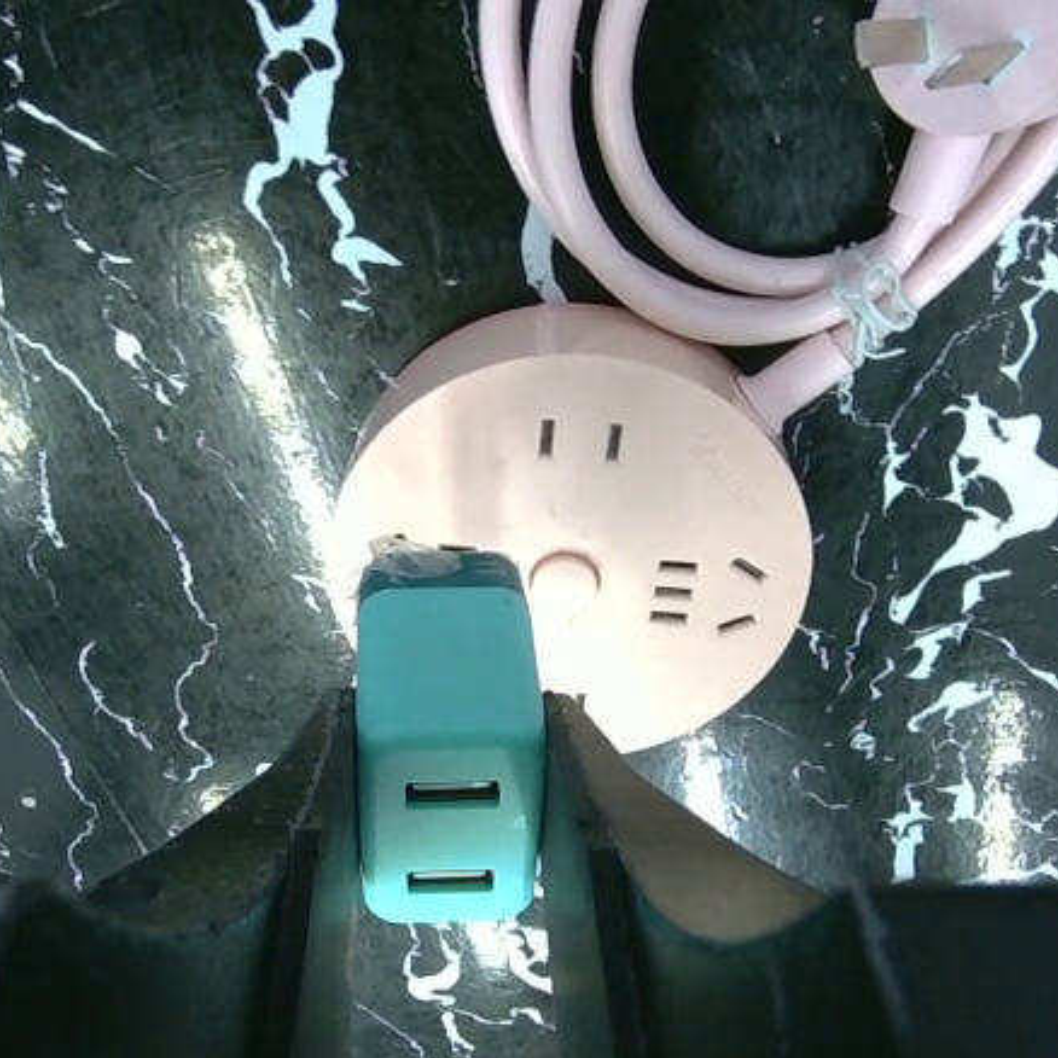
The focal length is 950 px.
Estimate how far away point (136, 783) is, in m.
0.287
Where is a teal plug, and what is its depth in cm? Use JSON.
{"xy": [448, 701], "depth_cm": 12.9}
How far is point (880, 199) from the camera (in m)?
0.177
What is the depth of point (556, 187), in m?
0.170
